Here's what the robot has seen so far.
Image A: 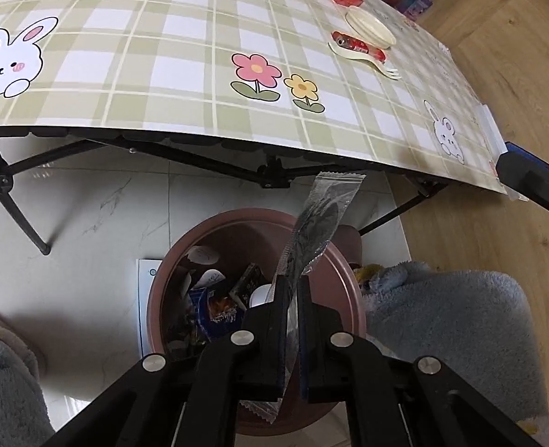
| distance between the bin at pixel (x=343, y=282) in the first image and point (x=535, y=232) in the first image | 64 centimeters |
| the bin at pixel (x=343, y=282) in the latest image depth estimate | 36 centimeters |
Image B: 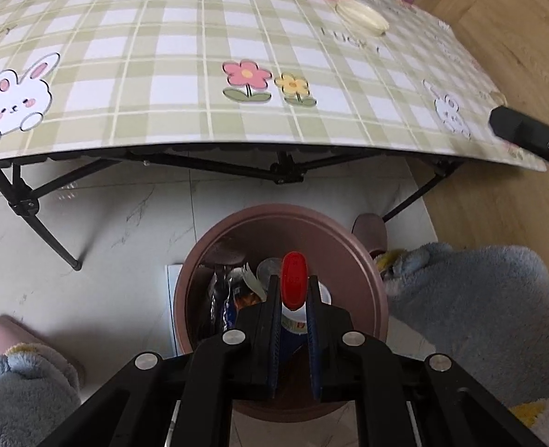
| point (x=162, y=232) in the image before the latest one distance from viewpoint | 61 centimeters |
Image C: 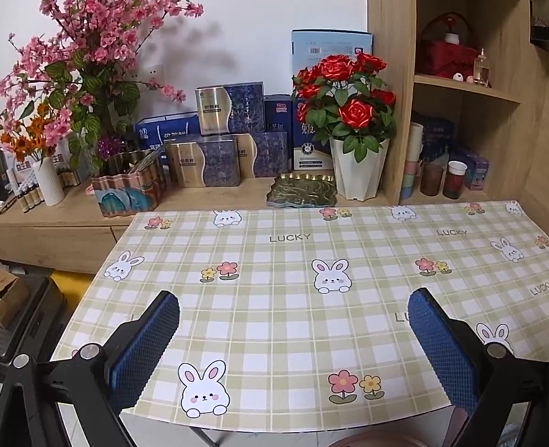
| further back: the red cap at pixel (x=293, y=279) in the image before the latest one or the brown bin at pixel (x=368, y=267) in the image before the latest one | The brown bin |
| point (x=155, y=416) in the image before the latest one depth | 6 centimeters |
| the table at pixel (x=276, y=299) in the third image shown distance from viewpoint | 50 centimeters |
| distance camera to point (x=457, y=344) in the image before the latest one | 30 centimeters |
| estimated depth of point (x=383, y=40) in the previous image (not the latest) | 34 centimeters |
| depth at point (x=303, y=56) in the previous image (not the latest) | 25 centimeters |
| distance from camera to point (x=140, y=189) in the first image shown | 62 centimeters |
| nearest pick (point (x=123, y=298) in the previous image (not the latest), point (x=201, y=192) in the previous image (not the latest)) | Point (x=123, y=298) in the previous image (not the latest) |
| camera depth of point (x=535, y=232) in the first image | 53 centimeters |
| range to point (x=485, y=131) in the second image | 34 centimeters |
